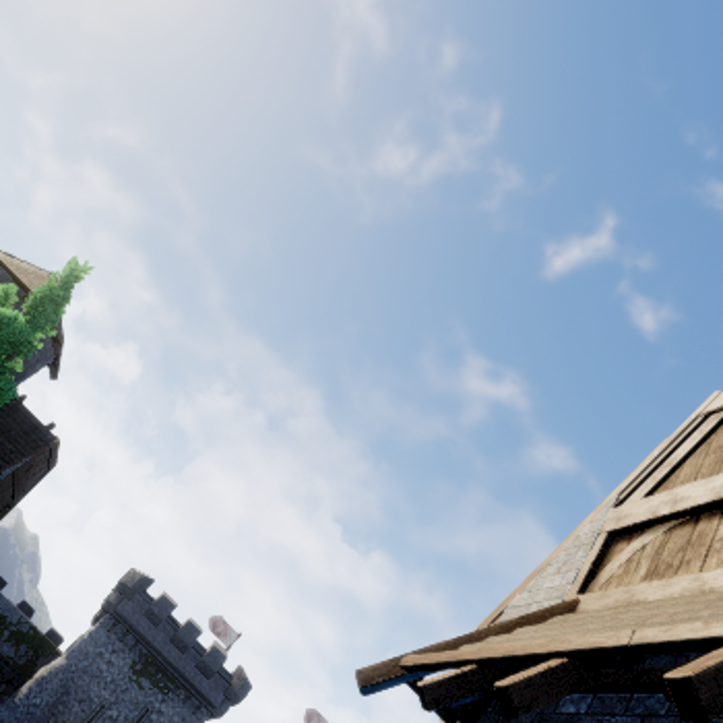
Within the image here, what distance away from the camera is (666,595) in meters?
5.17

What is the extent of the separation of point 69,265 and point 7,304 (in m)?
1.68

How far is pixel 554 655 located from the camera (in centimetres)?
422

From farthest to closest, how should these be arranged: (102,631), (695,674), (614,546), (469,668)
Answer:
(102,631)
(614,546)
(469,668)
(695,674)

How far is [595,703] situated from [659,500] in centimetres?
231

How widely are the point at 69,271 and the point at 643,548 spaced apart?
1425 cm

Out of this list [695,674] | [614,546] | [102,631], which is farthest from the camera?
[102,631]

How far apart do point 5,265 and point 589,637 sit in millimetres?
25948

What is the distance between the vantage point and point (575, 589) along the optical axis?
20.7ft

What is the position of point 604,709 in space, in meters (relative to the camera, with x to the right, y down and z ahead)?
(1.76, 2.55, 4.72)

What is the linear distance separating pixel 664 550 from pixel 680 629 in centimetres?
263

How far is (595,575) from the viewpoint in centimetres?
643

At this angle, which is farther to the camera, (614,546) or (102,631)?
(102,631)

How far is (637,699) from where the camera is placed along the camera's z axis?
4552 mm

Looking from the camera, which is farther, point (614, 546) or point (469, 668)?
point (614, 546)

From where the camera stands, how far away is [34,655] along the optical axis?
42869 millimetres

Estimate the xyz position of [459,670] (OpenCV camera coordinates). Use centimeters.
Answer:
(75, 238, 493)

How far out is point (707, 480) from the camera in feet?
20.0

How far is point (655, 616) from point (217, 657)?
4590 cm

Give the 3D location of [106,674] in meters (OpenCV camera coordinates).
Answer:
(-16.88, 20.82, 41.97)

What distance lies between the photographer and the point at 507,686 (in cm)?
387

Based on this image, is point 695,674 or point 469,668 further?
point 469,668

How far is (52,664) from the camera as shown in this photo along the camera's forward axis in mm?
41042
